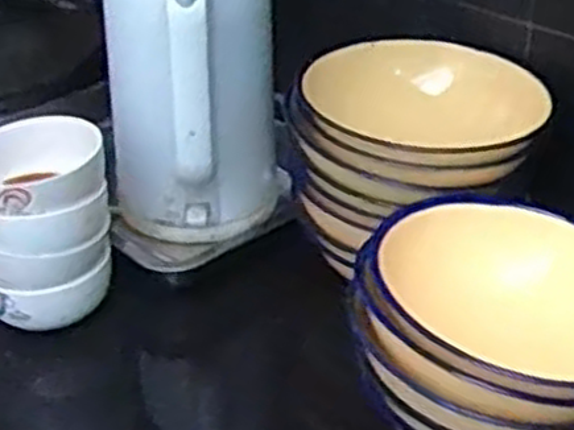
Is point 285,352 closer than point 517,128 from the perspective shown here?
No

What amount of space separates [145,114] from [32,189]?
18.4cm

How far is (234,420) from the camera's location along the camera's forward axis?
3.174 feet

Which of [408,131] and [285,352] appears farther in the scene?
[285,352]

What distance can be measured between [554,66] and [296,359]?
1.217 feet

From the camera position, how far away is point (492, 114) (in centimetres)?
72.0

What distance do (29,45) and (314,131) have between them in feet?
2.15

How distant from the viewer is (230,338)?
2.936 feet

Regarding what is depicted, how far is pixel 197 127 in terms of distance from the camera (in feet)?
2.52

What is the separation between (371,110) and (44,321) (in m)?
0.31

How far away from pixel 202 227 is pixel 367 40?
221mm

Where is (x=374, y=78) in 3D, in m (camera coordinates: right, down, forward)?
(0.069, -0.108, 0.750)

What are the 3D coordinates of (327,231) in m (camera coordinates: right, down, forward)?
(0.033, 0.013, 0.778)

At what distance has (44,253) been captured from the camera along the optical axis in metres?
0.74

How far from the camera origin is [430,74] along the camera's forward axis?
29.95 inches

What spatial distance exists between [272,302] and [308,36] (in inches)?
9.50

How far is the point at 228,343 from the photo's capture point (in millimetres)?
899

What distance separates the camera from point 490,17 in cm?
77.6

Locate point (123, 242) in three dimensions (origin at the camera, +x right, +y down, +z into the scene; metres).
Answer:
(-0.146, 0.024, 0.865)

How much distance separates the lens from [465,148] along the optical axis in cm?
70.5
